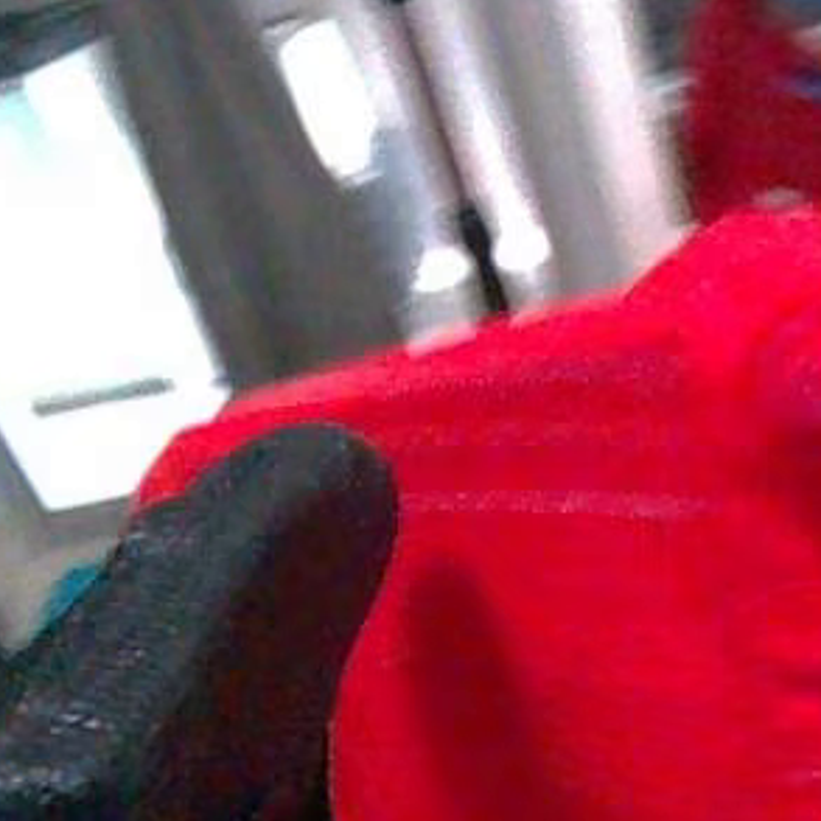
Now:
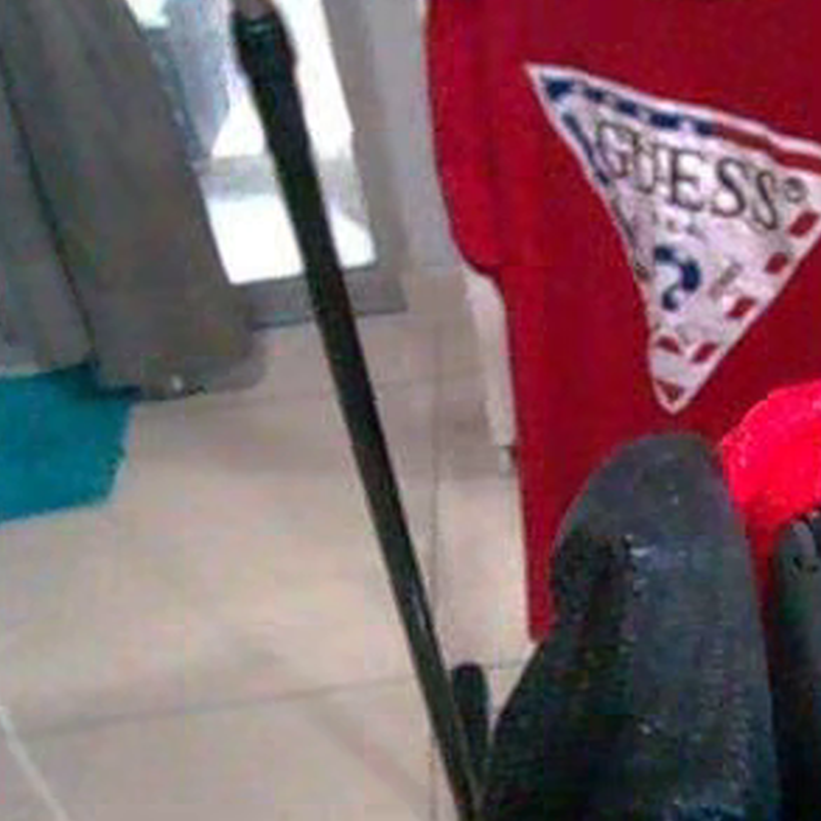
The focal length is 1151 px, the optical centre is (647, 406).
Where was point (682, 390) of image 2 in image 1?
out of view
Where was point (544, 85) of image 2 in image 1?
hidden
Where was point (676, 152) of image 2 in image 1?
out of view
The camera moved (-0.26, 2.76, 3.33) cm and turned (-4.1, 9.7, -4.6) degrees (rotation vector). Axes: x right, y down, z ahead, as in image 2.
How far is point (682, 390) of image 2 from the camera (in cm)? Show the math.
In image 1: out of view, so can't triangulate
Estimated depth ~ 71.4 cm
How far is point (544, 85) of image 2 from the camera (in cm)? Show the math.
In image 1: hidden, so can't triangulate
Estimated depth ~ 66.6 cm
